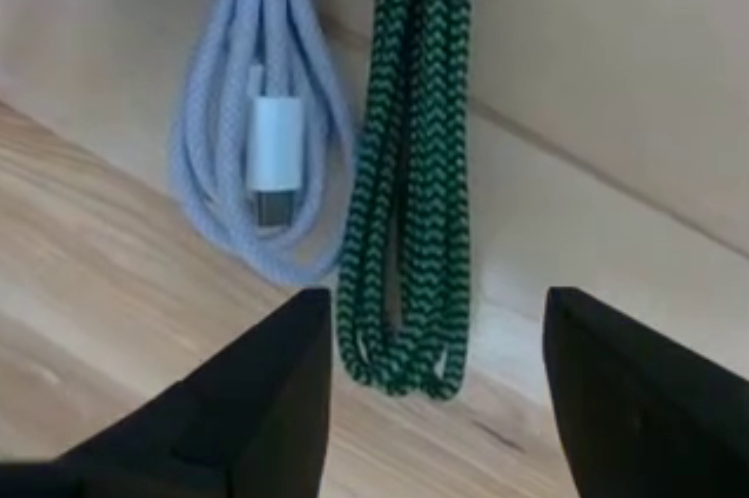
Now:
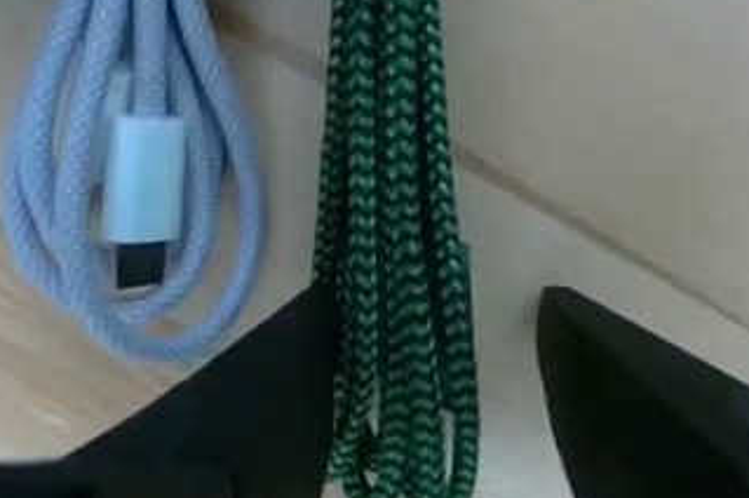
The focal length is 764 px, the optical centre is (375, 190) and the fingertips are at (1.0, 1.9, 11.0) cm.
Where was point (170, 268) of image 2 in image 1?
[296, 212]
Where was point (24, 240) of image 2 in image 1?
[191, 197]
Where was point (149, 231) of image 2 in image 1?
[283, 181]
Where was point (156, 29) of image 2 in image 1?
[280, 32]
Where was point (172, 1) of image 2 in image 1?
[291, 10]
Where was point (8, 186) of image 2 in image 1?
[176, 155]
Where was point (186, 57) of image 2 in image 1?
[302, 52]
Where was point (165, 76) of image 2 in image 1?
[287, 66]
